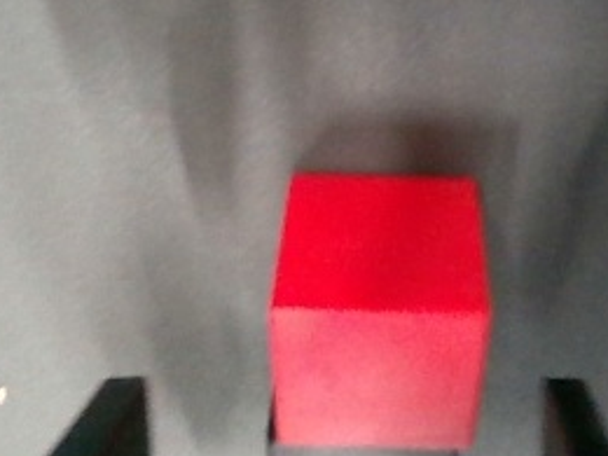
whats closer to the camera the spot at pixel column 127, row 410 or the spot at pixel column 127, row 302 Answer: That's the spot at pixel column 127, row 410.
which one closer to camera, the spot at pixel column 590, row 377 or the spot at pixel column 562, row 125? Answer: I'd say the spot at pixel column 562, row 125.
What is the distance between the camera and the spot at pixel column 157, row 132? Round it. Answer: Its depth is about 17 cm.
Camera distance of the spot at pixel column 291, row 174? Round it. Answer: About 17 cm from the camera.
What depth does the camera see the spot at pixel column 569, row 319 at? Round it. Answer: It's roughly 19 cm from the lens.
